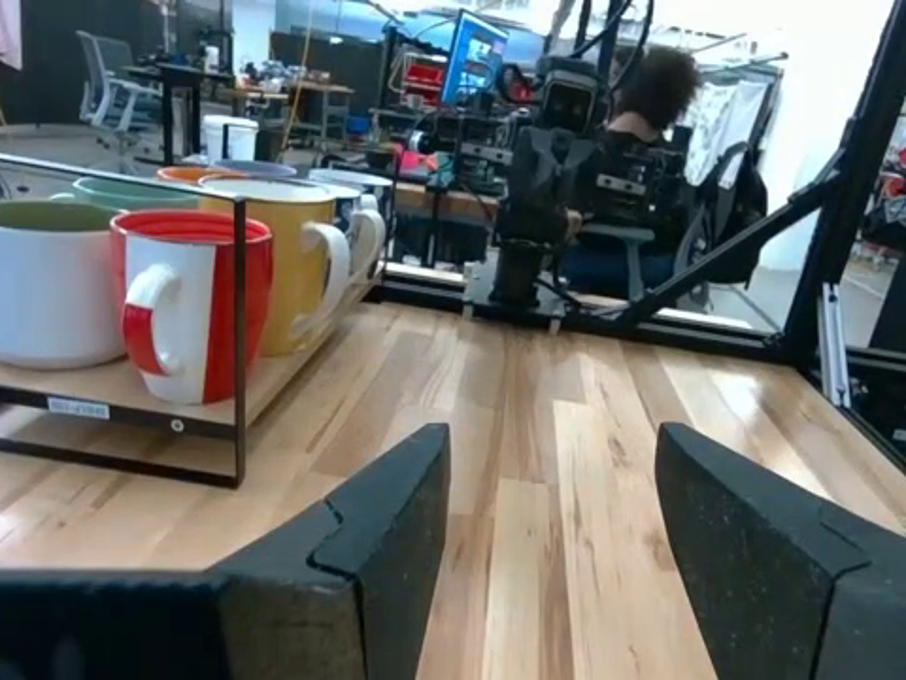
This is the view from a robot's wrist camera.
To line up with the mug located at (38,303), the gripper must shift left.
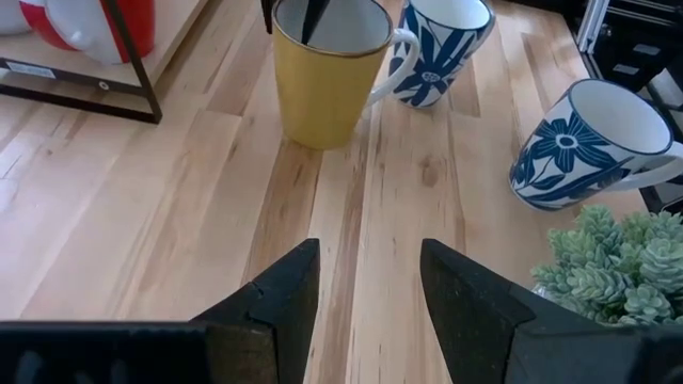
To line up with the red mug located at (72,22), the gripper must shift left.
